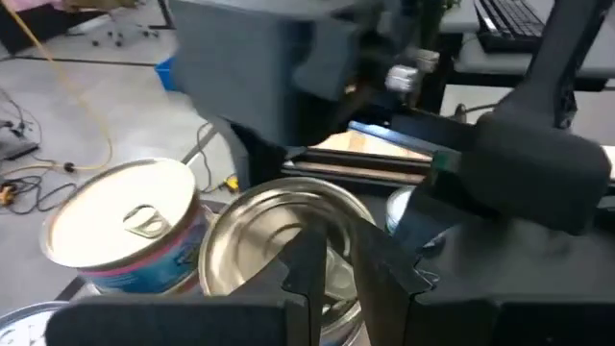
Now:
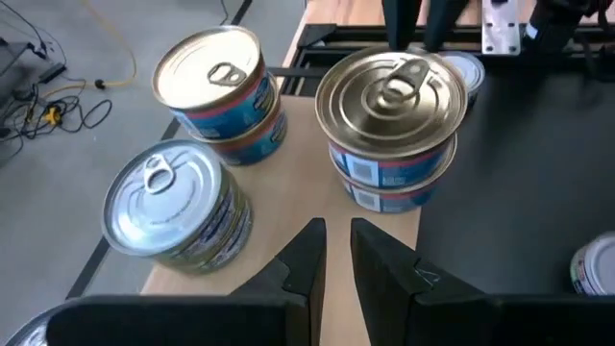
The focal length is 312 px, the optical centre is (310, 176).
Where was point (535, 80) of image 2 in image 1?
[502, 222]
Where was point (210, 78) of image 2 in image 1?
[126, 223]
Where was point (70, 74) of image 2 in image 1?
[41, 154]
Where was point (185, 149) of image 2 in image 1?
hidden
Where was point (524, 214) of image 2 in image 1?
out of view
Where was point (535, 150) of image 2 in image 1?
hidden
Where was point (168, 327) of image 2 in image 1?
on the gripper
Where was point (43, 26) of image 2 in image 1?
[30, 109]
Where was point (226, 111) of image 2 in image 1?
[135, 270]
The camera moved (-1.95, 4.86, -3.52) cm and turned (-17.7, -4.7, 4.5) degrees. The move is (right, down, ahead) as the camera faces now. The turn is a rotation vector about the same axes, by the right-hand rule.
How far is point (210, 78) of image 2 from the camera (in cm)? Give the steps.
Same point in image 1: (126, 223)
Lens distortion: small
Corrected for the turn = (126, 223) rotated by (17.7, 4.7, -4.5) degrees = (160, 139)
Parallax in y = 139 - 78 = 61 px
Pixels from centre = 139 - 176 = -37 px
Depth = (focal length × move down - pixels from centre × move ahead) / parallax = (312 × 4.86 - (-37) × (-3.52)) / 61 = (1516.32 - 130.24) / 61 = 1386.08 / 61 = 22.7 cm
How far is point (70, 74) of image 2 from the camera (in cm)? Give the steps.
Same point in image 1: (41, 154)
Lens distortion: small
Corrected for the turn = (41, 154) rotated by (17.7, 4.7, -4.5) degrees = (64, 78)
Parallax in x = 64 - 70 = -6 px, too small to triangulate
Depth by eye ≈ 226.5 cm
